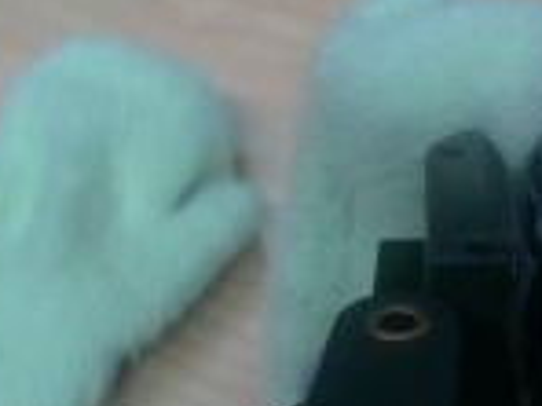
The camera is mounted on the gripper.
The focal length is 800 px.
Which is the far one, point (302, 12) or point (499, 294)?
point (302, 12)
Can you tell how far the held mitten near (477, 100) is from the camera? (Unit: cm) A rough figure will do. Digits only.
9
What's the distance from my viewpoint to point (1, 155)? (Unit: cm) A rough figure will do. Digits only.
23
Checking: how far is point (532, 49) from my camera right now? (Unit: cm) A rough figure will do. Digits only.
9
